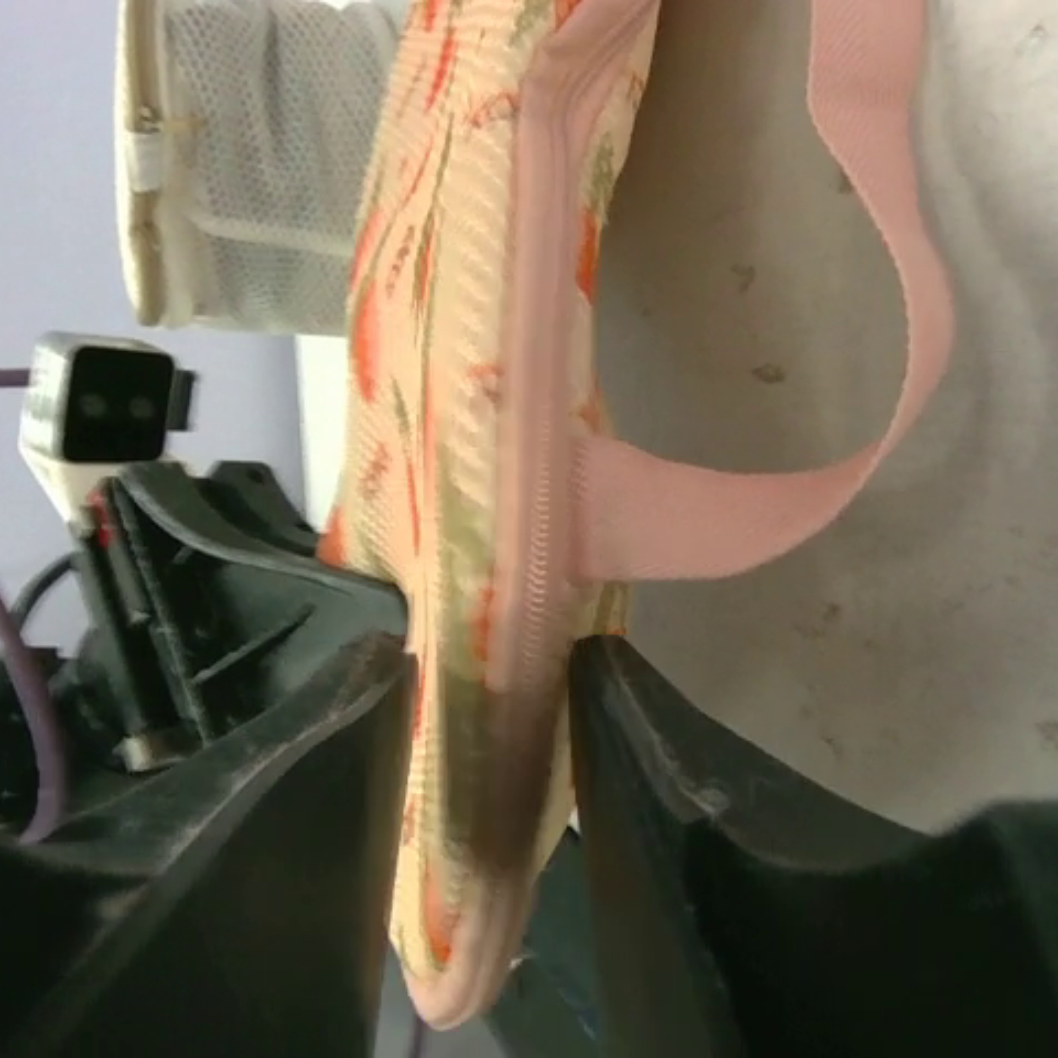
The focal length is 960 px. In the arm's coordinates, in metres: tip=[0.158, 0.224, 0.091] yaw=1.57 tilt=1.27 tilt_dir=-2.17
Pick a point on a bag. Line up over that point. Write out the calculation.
Bag: pixel (510, 512)
Going straight down, the gripper lands at: (916, 577)
Error right in the picture ~ 0.010 m, after correcting for the viewing angle (in raw pixels, the point is left of the landing spot)
Error up in the picture ~ 0.024 m
Picture right, in the arm's axes = (cos(yaw), sin(yaw)) = (cos(1.57), sin(1.57)) = (0.001, 1.000)
Picture up, in the arm's axes = (-sin(yaw), cos(yaw)) = (-1.000, 0.001)
Move = error right * picture right + error up * picture up = 0.010 * (0.001, 1.000) + 0.024 * (-1.000, 0.001) = (-0.024, 0.010) m
Target = tip + move = (0.158, 0.224) + (-0.024, 0.010) = (0.134, 0.234) m
Distance to move = sqrt((-0.024)**2 + 0.010**2) = 0.026 m
Lined up already (within 0.02 m)? 0.026 >= 0.02, so no
